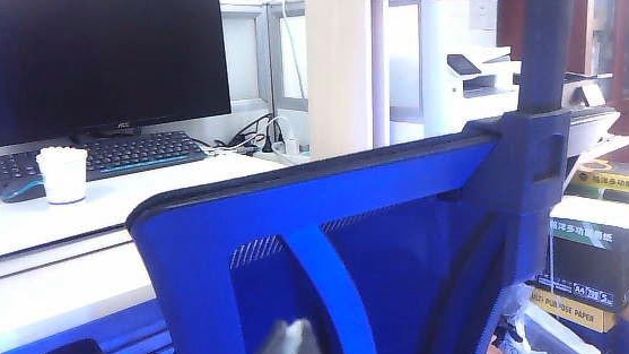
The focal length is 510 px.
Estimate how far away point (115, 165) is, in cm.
104.0
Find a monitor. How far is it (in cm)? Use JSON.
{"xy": [98, 53], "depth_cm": 112.8}
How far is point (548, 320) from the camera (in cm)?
151.1
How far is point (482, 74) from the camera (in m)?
1.293
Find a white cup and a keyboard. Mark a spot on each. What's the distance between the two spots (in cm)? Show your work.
White cup: pixel (61, 174), depth ≈ 85.4 cm
Keyboard: pixel (121, 154), depth ≈ 109.2 cm
Offset across the image ≈ 2.2 cm
Depth offset = 109.2 − 85.4 = 23.8 cm
Straight-line distance = √(offset across the image² + depth offset²) = √(2.2² + 23.8²) = 23.9 cm
